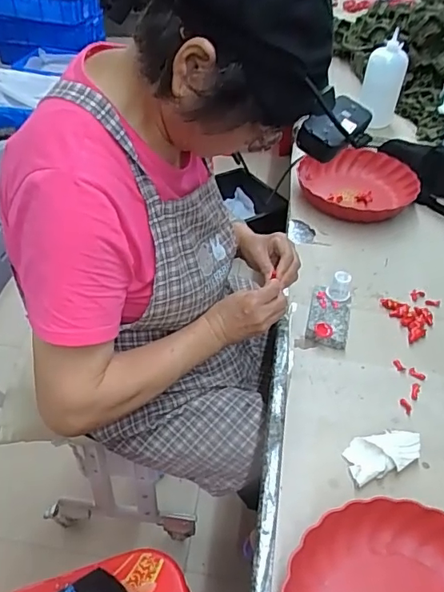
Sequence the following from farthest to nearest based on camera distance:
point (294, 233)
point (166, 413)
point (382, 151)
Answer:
point (382, 151) → point (294, 233) → point (166, 413)

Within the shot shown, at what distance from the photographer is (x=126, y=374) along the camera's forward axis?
23.92 inches

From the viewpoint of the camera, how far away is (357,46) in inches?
69.39

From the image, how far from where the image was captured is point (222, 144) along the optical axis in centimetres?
58.8

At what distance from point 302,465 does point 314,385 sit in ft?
0.44

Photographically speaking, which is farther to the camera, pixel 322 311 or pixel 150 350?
pixel 322 311

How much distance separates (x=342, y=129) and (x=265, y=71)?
0.343ft

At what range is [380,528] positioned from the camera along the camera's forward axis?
53.9 centimetres

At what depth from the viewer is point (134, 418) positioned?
746 millimetres

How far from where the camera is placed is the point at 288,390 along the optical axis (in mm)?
694

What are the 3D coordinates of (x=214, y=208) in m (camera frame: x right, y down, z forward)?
(-0.012, -0.130, 0.755)

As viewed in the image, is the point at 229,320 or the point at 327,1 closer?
the point at 327,1

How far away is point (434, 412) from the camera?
685 mm

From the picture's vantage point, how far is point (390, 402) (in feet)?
2.26

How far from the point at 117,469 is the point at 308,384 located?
51.6 centimetres

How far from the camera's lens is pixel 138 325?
666mm

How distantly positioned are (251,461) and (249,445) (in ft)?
0.09

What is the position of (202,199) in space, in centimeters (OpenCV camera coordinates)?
(-2.8, -13.6, 72.0)

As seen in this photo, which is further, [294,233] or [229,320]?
[294,233]

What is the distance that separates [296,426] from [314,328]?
17.4 cm

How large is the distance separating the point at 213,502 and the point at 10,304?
36.26 inches

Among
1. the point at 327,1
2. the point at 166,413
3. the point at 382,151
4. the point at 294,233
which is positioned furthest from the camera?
the point at 382,151

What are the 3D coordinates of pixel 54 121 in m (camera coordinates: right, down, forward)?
(-0.181, -0.187, 0.547)
